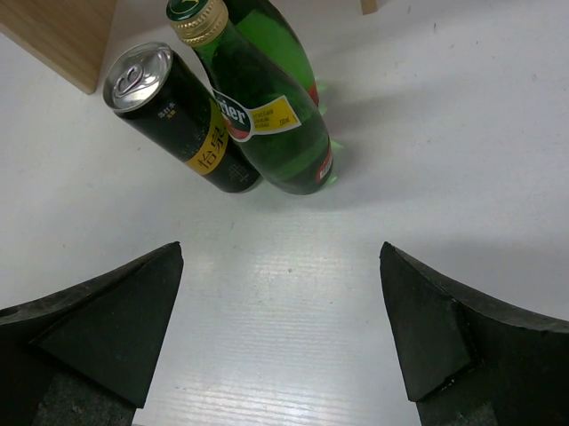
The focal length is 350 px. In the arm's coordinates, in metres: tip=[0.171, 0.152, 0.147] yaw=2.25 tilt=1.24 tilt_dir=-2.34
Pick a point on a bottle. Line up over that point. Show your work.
Bottle: pixel (273, 119)
Spot straight below the gripper: (349, 291)
Error right in the picture ≈ -0.021 m
Error up in the picture ≈ 0.095 m
Picture right, in the arm's axes = (cos(yaw), sin(yaw)) = (cos(2.25), sin(2.25)) = (-0.628, 0.778)
Picture up, in the arm's axes = (-sin(yaw), cos(yaw)) = (-0.778, -0.628)
Move = error right * picture right + error up * picture up = -0.021 * (-0.628, 0.778) + 0.095 * (-0.778, -0.628) = (-0.061, -0.076) m
Goal = tip + move = (0.171, 0.152) + (-0.061, -0.076) = (0.110, 0.076) m
Length of the move = sqrt((-0.061)^2 + (-0.076)^2) = 0.097 m
Lined up before moving (within 0.02 m)? 0.097 >= 0.02, so no
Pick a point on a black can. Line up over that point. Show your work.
Black can: pixel (151, 90)
Spot straight below the gripper: (349, 291)
Error right in the picture ≈ -0.089 m
Error up in the picture ≈ 0.110 m
Picture right, in the arm's axes = (cos(yaw), sin(yaw)) = (cos(2.25), sin(2.25)) = (-0.628, 0.778)
Picture up, in the arm's axes = (-sin(yaw), cos(yaw)) = (-0.778, -0.628)
Move = error right * picture right + error up * picture up = -0.089 * (-0.628, 0.778) + 0.110 * (-0.778, -0.628) = (-0.030, -0.138) m
Goal = tip + move = (0.171, 0.152) + (-0.030, -0.138) = (0.141, 0.014) m
Length of the move = sqrt((-0.030)^2 + (-0.138)^2) = 0.141 m
Lined up before moving (within 0.02 m)? 0.141 >= 0.02, so no
